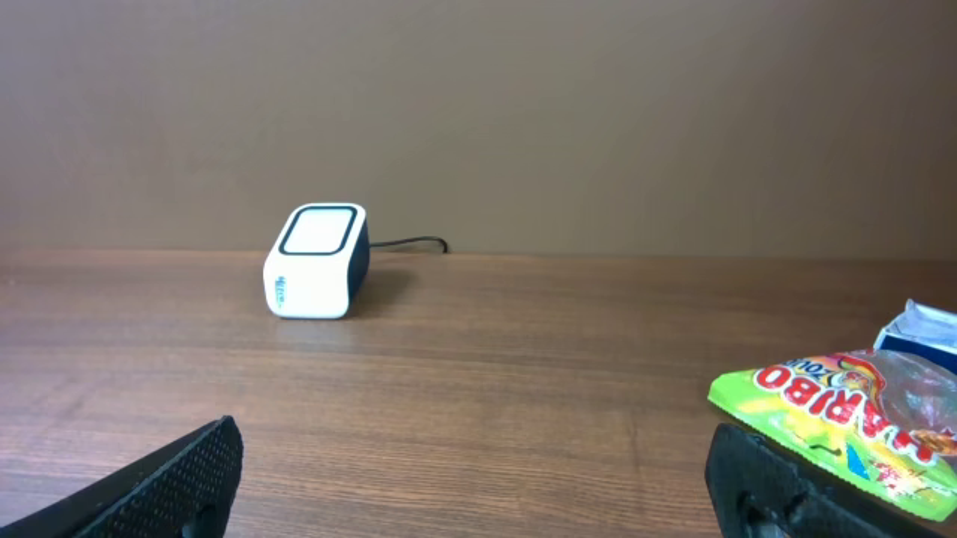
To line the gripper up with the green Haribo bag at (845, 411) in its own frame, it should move 23.4 centimeters right and 13.8 centimeters down.
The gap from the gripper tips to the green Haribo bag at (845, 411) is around 32.0 centimeters.
